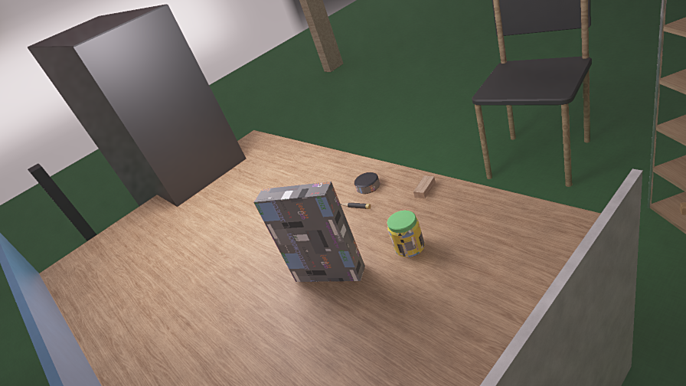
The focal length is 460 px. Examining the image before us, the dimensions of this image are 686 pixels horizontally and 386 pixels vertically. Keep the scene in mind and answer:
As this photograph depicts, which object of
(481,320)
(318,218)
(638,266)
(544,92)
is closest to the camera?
(481,320)

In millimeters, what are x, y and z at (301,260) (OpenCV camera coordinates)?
(-112, 181, 1220)

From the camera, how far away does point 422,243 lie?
1.22m

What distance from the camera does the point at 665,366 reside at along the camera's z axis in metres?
1.38

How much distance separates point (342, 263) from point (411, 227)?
20.2cm

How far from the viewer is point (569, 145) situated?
79.18 inches

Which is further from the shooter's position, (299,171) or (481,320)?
(299,171)

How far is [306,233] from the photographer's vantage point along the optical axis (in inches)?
45.25

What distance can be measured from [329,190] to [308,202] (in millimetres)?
57

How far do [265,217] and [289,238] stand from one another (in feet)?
0.28

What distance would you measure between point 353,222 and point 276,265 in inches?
10.57

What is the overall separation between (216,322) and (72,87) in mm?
1326

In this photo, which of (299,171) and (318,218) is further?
(299,171)

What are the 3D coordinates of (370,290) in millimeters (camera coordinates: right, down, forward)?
(70, 251, 1170)

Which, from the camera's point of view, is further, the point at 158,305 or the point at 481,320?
the point at 158,305

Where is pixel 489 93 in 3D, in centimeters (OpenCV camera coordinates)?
(68.5, -46.7, 213.2)

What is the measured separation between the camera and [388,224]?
1194mm

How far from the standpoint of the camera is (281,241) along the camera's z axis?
1.19 metres

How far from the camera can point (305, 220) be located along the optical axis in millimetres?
1122

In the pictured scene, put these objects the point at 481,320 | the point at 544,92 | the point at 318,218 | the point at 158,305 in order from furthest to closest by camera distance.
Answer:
the point at 544,92
the point at 158,305
the point at 318,218
the point at 481,320

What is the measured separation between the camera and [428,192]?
1.42m

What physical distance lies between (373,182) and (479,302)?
58.9cm

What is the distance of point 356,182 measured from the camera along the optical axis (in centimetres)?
153.7
